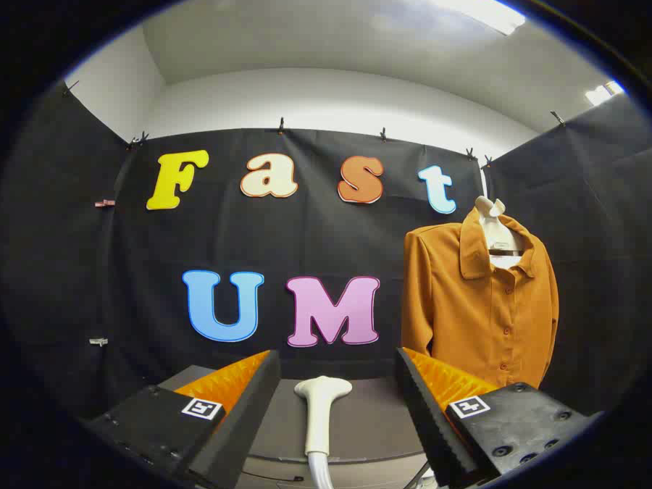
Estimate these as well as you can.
Looking through the camera, the spot at x=474, y=243 is about 39cm away.
The actual distance between the spot at x=279, y=199 and the spot at x=376, y=101 is close to 95cm.
In this photo, of the spot at x=204, y=207 and the spot at x=505, y=135, the more distant one is the spot at x=505, y=135.
The spot at x=414, y=183 sits 104cm from the camera.
